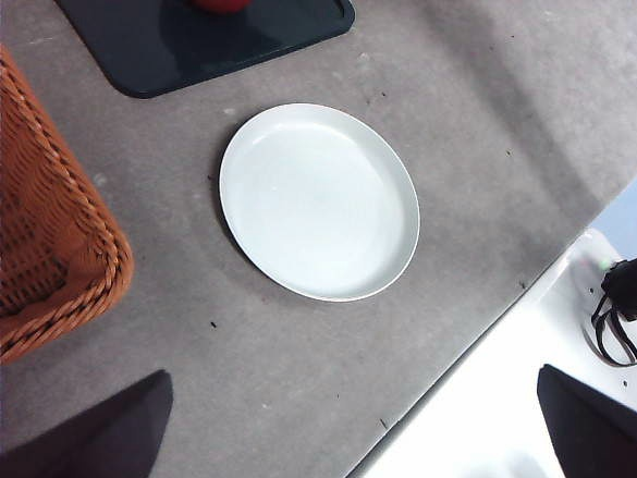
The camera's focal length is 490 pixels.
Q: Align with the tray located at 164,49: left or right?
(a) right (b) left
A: b
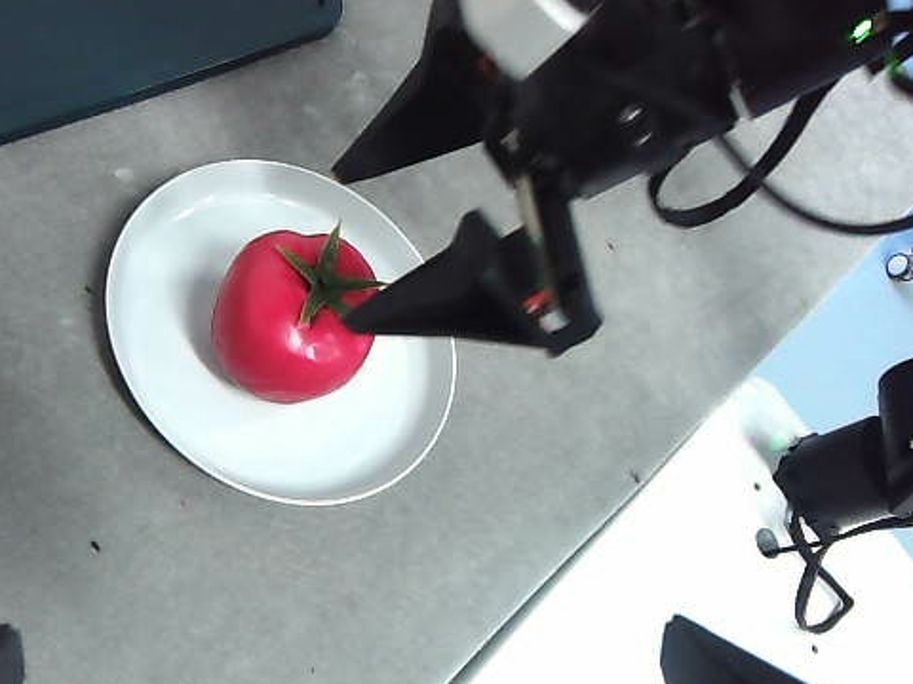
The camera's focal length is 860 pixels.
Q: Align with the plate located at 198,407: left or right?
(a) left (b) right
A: a
